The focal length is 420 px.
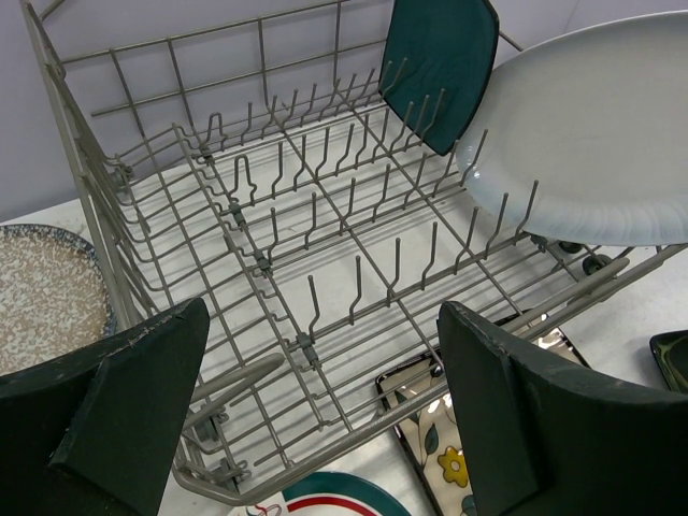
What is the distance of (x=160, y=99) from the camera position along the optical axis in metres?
0.51

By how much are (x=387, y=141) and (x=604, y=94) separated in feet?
0.95

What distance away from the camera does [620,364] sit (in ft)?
1.49

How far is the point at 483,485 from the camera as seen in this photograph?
10.4 cm

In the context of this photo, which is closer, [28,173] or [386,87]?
[28,173]

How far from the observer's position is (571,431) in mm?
64

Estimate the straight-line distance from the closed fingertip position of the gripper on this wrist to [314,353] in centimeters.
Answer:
28.7

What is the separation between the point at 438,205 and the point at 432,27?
0.21 m

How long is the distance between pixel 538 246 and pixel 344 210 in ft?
0.81

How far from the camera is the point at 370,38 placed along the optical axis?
0.59 metres

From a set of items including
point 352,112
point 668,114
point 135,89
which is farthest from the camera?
point 352,112

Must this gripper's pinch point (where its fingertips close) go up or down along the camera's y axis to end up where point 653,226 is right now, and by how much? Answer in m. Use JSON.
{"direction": "up", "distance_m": 0.048}

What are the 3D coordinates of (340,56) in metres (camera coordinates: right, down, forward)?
(0.006, -0.290, 0.592)

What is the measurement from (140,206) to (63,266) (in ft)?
0.37

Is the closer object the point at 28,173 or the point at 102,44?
the point at 102,44

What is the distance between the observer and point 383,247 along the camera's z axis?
0.52 meters

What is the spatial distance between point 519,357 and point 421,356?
1.162ft

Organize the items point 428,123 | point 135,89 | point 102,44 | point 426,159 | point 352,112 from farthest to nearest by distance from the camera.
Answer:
point 352,112 > point 426,159 > point 428,123 > point 135,89 > point 102,44

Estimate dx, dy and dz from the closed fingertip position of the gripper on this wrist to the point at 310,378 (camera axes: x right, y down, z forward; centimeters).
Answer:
(-2.1, 10.1, 27.7)

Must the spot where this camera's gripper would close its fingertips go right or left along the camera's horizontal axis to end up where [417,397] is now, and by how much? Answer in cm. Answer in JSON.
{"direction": "right", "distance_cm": 6.1}

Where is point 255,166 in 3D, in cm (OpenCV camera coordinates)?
(-11.0, -13.1, 57.6)

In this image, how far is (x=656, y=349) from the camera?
0.44m

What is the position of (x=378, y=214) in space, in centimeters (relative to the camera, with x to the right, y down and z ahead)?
(5.4, -6.0, 53.4)

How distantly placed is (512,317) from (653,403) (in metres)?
0.45

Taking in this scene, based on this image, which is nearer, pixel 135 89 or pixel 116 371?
pixel 116 371

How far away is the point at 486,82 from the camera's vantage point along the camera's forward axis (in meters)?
0.44

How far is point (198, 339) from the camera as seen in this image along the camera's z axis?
14.2 cm
